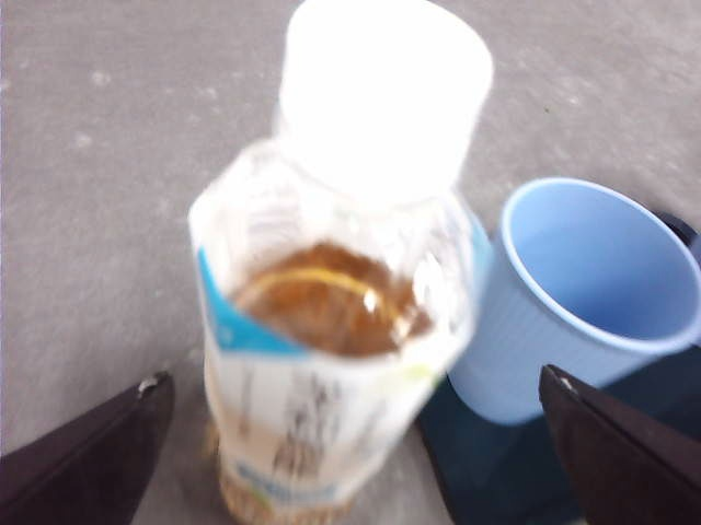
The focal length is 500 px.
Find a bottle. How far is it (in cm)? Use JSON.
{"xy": [332, 235], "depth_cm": 9.2}
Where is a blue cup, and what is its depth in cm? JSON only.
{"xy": [593, 294], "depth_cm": 24.2}
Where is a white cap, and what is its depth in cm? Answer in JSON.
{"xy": [388, 77], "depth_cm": 8.2}
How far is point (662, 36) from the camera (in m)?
0.61
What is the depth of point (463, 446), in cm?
25.0
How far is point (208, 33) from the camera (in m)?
0.44
